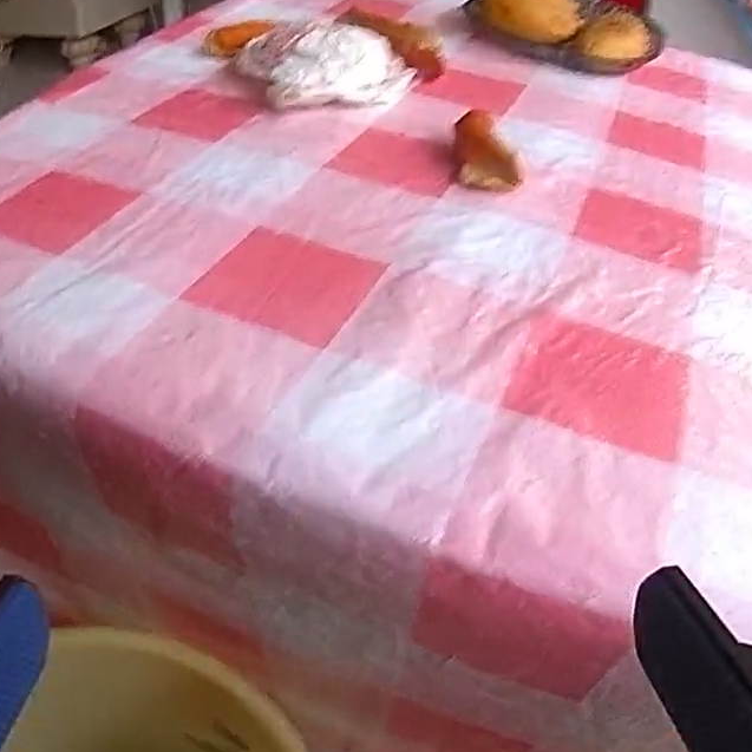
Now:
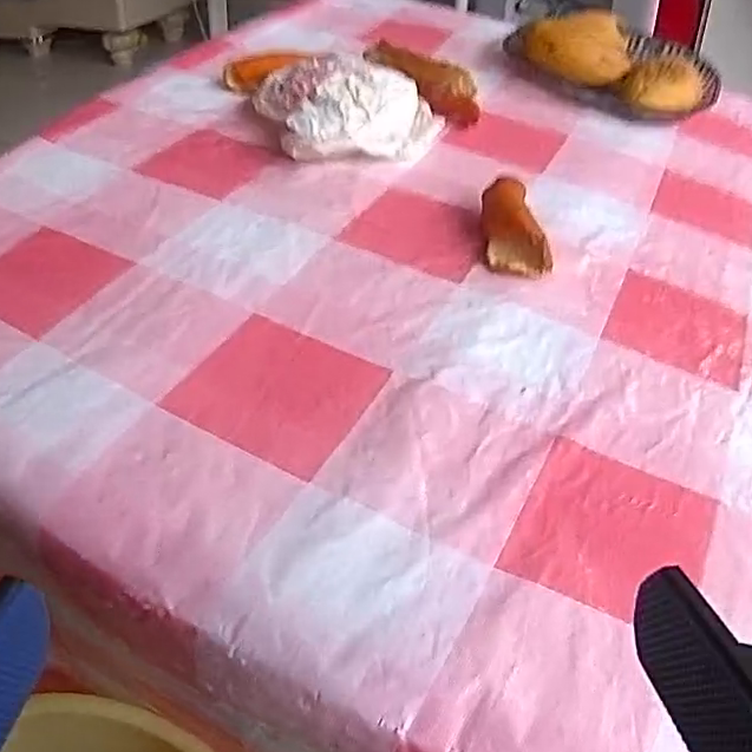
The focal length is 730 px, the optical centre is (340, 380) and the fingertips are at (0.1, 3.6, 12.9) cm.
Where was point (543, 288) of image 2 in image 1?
[516, 199]
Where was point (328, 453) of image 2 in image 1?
[339, 327]
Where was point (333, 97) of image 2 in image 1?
[314, 50]
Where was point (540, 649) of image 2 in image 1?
[549, 470]
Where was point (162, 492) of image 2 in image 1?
[191, 364]
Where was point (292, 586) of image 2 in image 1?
[319, 428]
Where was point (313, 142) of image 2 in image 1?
[298, 89]
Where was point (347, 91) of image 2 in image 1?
[327, 45]
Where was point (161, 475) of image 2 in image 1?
[188, 350]
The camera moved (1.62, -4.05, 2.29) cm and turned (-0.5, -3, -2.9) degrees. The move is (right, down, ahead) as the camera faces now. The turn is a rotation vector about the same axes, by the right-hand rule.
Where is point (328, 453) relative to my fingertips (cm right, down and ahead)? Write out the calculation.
Match in image 1: (339, 327)
Lens distortion: small
With the camera's turn undone = (339, 327) rotated by (0.5, 3, 2.9) degrees = (380, 322)
Parallax in y = 322 - 453 = -131 px
Pixels from centre = 322 - 380 = -58 px
Depth = (focal length * move down - pixels from centre * move ahead) / parallax = (730 * (-4.05) - (-58) * 2.29) / (-131) = (-2956.5 - (-132.82)) / (-131) = -2823.68 / (-131) = 21.6 cm
Right of the camera = (x - centre x) * depth / focal length = (328 - 340) * 21.6 / 730 = -0.4 cm
Down from the camera = (y - centre y) * depth / focal length = (453 - 380) * 21.6 / 730 = 2.2 cm
Offset = (right, down, depth) - fingertips = (-0.4, 2.2, 21.6) - (0.1, 3.6, 12.9) = (-0.5, -1.4, 8.7) cm
Between the fingers? no
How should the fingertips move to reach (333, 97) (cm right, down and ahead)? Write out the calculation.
Match in image 1: (314, 50)
Lens distortion: too large to triangulate
Depth ≈ 32.6 cm
Right of the camera ≈ -0.3 cm
Down from the camera ≈ -13.3 cm
Offset = (right, down, depth) - fingertips = (-0.3, -13.3, 32.6) - (0.1, 3.6, 12.9) = (-0.4, -16.9, 19.7) cm
Between the fingers? no
